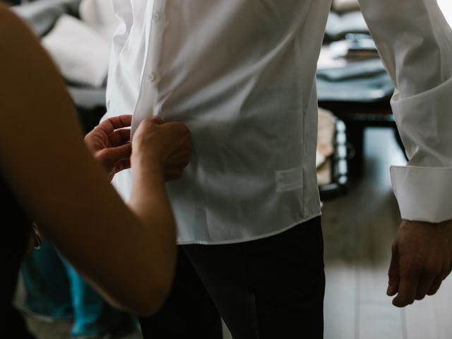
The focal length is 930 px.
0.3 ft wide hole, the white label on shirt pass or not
yes
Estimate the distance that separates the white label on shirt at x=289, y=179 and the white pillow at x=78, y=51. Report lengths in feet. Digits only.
8.5
